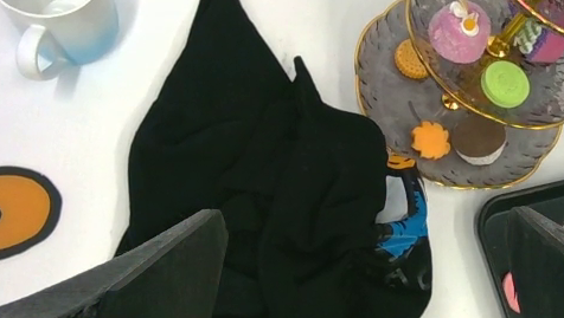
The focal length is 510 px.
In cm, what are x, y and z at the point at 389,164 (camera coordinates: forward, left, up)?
(45.7, -9.8, -0.5)

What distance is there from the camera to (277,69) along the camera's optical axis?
53.6cm

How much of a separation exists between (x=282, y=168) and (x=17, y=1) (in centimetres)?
27.5

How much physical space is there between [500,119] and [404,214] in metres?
0.111

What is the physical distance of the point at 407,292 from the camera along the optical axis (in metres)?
0.451

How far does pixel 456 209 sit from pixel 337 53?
214mm

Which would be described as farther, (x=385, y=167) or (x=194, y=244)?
(x=385, y=167)

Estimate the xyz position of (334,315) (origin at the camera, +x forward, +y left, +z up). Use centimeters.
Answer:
(40.4, -4.3, -12.4)

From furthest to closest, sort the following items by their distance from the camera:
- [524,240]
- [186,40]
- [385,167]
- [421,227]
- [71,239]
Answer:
[186,40]
[71,239]
[385,167]
[421,227]
[524,240]

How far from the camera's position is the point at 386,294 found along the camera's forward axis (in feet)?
1.425

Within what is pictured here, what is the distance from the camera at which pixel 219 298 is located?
1.400 ft

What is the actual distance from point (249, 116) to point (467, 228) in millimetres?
247

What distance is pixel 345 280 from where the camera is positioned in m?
0.409

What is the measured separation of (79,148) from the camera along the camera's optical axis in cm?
50.6

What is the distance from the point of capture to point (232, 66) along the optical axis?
1.720 ft

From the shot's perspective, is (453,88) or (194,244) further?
(453,88)

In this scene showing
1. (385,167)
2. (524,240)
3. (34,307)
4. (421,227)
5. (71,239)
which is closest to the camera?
(34,307)

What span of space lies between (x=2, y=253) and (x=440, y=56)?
0.403m

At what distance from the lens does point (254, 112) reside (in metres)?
0.507

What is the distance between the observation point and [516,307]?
1.548ft

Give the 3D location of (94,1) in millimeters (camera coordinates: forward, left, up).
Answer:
(470, 157, 135)

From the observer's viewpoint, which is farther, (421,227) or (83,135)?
(83,135)

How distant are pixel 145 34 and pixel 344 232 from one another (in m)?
0.306
